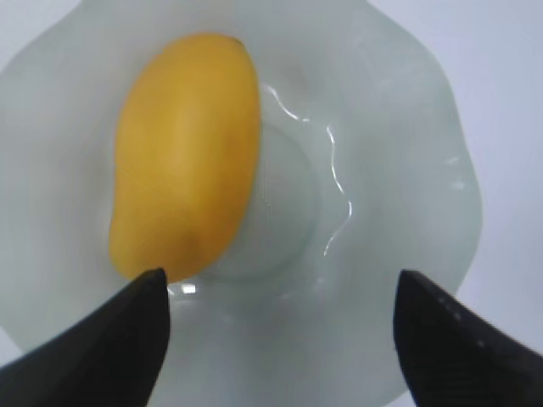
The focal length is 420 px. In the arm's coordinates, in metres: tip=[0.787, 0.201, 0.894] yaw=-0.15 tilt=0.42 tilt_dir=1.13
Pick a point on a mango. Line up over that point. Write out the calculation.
Mango: pixel (187, 142)
Going straight down, the gripper lands at: (252, 260)
Gap right in the picture ≈ -0.032 m
Gap up in the picture ≈ 0.056 m
Picture right, in the arm's axes = (cos(yaw), sin(yaw)) = (cos(-0.15), sin(-0.15)) = (0.989, -0.149)
Picture up, in the arm's axes = (-sin(yaw), cos(yaw)) = (0.149, 0.989)
Move = gap right · picture right + gap up · picture up = -0.032 · (0.989, -0.149) + 0.056 · (0.149, 0.989) = (-0.023, 0.060) m
Goal = tip + move = (0.787, 0.201) + (-0.023, 0.060) = (0.764, 0.261) m
Distance to move = √((-0.023)² + 0.060²) = 0.064 m
Lined up already (within 0.02 m)? 0.064 ≥ 0.02, so no
